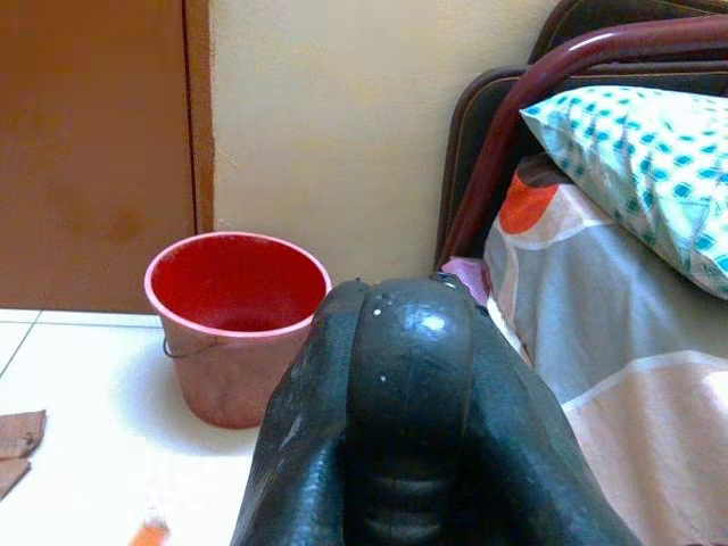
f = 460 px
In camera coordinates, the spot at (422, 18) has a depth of 73.3 cm.
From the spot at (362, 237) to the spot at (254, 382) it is 36.3 cm.
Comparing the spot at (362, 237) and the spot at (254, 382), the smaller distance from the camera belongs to the spot at (254, 382).
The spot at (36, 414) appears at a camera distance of 81.4 cm.
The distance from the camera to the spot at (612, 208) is 55.2 cm.
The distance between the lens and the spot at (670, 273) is 47.5 cm.
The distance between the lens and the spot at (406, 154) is 87.0 cm.
